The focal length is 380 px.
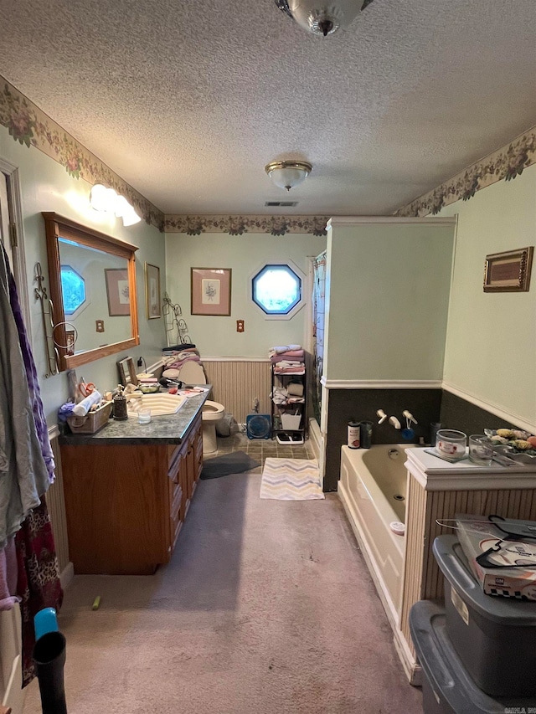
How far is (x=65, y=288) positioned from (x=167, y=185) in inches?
53.7

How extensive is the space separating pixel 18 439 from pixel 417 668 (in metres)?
1.75

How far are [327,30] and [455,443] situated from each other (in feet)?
4.72

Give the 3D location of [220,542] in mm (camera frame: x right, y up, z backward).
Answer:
(-296, -1164, -2363)

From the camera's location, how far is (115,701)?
4.68 feet

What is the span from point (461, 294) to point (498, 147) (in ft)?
2.88

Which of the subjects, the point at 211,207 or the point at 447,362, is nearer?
the point at 447,362

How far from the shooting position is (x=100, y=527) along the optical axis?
6.66 feet

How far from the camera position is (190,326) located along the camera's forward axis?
4.16 meters

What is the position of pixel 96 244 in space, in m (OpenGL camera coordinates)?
(-1.05, 0.69, -2.30)

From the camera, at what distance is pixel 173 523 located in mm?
2150

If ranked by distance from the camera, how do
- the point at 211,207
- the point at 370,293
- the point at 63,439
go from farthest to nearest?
the point at 211,207 > the point at 370,293 > the point at 63,439

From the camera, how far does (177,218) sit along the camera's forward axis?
3994mm

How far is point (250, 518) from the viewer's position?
262cm

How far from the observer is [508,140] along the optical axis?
2.00 metres

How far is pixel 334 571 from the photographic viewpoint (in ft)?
7.00

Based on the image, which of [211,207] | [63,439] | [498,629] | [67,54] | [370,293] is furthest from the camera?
[211,207]

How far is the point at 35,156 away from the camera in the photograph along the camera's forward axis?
1710 mm

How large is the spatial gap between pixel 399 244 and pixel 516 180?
31.8 inches

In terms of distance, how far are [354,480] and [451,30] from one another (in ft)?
7.69

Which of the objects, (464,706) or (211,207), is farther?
(211,207)

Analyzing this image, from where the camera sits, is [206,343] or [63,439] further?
[206,343]

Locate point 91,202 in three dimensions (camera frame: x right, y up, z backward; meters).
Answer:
(-1.04, 0.91, -2.24)
